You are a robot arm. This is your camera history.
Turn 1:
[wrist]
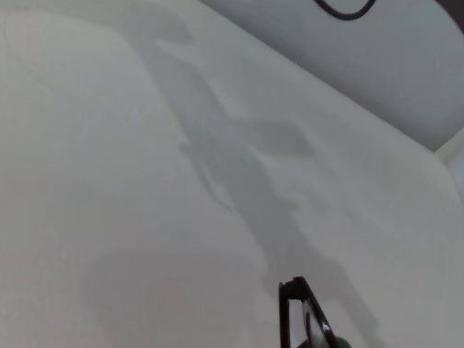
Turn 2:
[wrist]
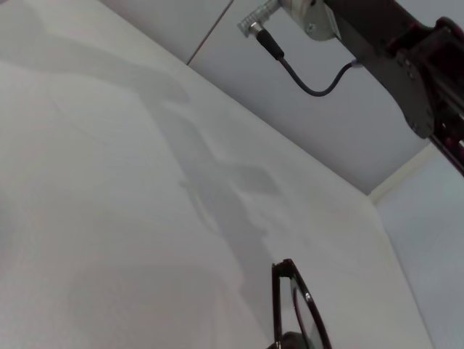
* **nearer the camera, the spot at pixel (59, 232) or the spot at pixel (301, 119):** spot at pixel (59, 232)
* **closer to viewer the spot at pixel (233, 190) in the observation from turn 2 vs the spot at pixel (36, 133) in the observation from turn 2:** spot at pixel (36, 133) in the observation from turn 2
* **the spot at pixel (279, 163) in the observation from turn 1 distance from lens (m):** 0.473
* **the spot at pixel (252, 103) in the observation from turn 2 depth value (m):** 0.647
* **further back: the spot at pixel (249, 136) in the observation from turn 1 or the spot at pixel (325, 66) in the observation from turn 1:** spot at pixel (325, 66) in the observation from turn 1
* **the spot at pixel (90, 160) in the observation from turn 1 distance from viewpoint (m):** 0.349
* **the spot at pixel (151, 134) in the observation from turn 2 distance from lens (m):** 0.446
